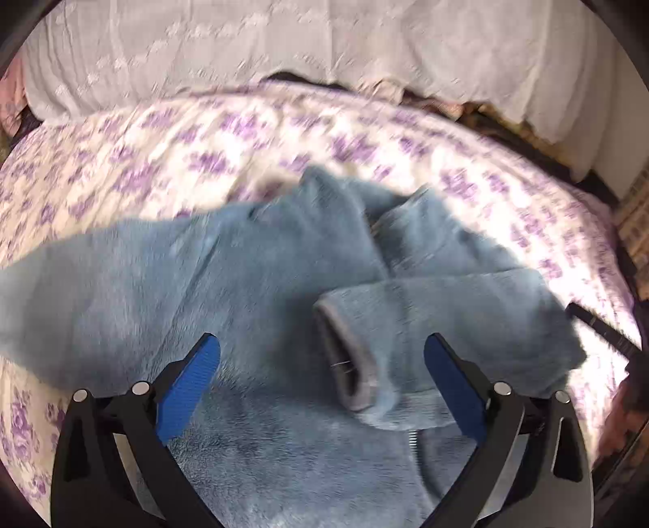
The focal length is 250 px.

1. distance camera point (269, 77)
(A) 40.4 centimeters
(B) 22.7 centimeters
(A)
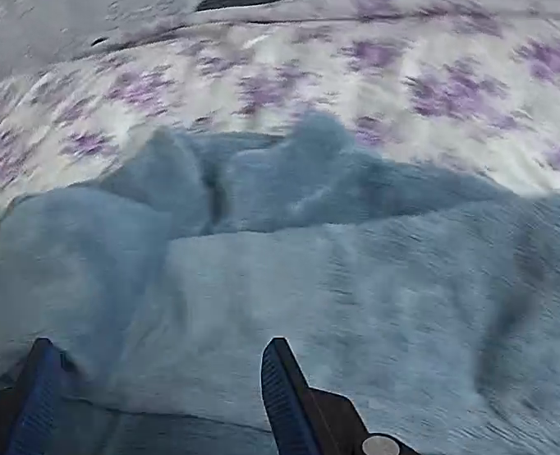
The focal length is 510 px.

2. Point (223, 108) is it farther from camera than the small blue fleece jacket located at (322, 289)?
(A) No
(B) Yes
(B)
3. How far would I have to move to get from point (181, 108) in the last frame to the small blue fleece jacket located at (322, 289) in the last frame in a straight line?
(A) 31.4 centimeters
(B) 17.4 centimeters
(A)
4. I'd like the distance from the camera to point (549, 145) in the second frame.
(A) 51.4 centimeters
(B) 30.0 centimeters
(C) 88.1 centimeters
(B)
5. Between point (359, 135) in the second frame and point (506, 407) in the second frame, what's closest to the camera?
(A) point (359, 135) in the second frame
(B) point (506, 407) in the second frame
(B)
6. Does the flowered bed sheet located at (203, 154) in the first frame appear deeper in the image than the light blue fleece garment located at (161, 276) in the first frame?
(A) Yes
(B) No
(A)
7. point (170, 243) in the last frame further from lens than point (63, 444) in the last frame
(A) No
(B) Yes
(B)
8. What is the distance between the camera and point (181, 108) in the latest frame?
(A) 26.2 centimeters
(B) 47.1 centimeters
(B)
